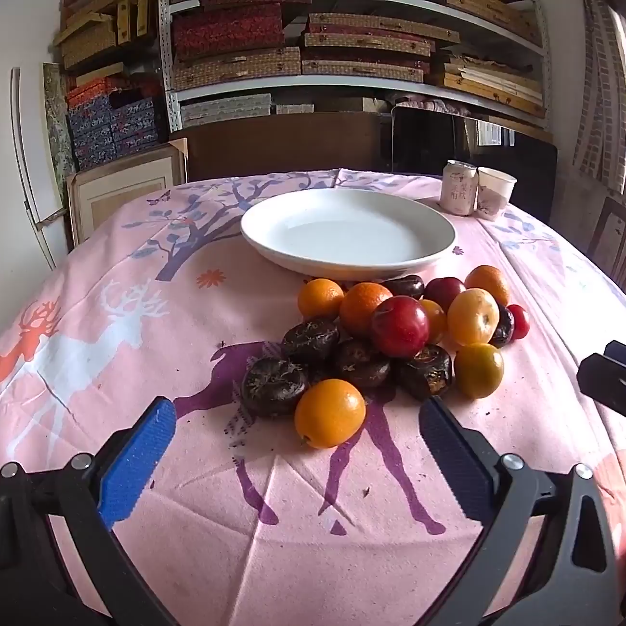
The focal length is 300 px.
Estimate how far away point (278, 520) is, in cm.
12.6
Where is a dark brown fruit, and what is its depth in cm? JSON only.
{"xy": [275, 385], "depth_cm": 17.0}
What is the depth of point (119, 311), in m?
0.262
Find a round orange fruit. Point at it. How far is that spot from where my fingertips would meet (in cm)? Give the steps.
Where the fingertips would meet: at (296, 394), depth: about 13.1 cm
Round orange fruit: at (331, 411), depth: about 14.5 cm
Forward = object depth - fingertip depth = 14.5 - 13.1 = 1.4 cm
Right of the fingertips: about 1.8 cm
Down from the fingertips: about 1.3 cm
Straight-line distance = sqrt(forward^2 + right^2 + down^2) = sqrt(1.4^2 + 1.8^2 + 1.3^2) = 2.6 cm
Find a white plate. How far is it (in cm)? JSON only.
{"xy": [339, 233], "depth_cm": 36.3}
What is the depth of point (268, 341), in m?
0.229
